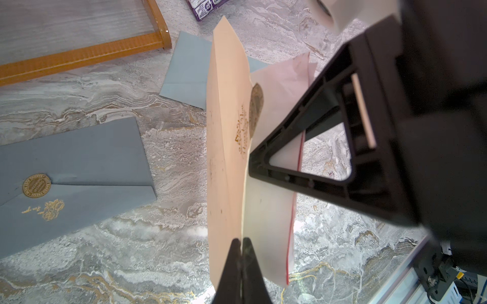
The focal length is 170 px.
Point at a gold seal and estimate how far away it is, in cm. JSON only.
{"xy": [39, 186], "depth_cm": 18.9}
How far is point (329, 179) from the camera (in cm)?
6.8
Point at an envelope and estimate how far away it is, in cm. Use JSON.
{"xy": [90, 162], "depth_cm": 20.7}
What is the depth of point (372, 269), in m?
0.287
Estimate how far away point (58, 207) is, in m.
0.191
